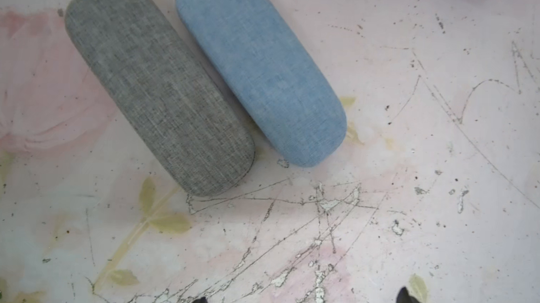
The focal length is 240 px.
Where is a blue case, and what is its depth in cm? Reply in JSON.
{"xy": [259, 66], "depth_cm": 16.4}
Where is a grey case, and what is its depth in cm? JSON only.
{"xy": [156, 88], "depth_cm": 15.6}
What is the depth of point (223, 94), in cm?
19.2
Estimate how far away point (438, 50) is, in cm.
22.6
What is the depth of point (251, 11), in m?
0.167
